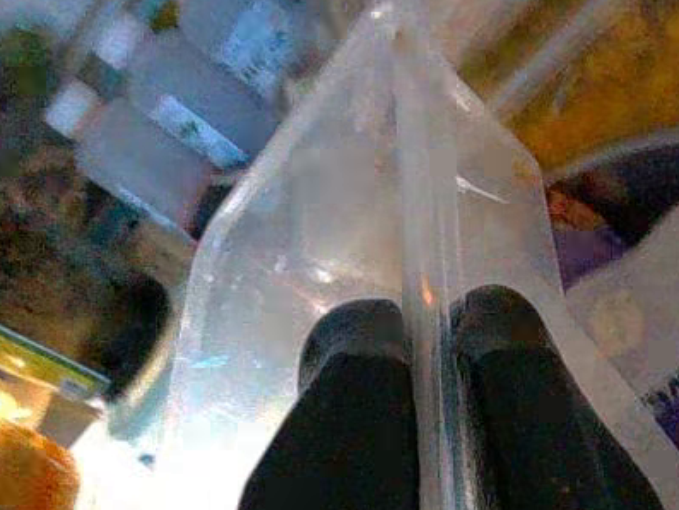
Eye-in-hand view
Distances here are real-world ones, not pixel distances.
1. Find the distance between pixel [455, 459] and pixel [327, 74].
117 millimetres or so.
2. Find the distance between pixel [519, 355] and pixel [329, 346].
23 millimetres or so.
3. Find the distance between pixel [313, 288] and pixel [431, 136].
70 millimetres or so.
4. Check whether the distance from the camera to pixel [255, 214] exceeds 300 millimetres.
No.
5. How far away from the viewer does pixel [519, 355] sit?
Looks like 76 millimetres.
